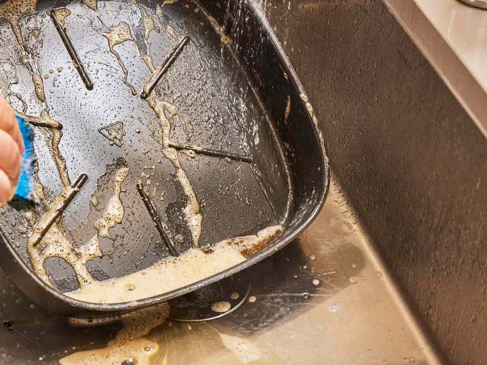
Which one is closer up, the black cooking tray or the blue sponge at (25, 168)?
The blue sponge.
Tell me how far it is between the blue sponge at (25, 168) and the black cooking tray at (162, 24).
17.8 cm.
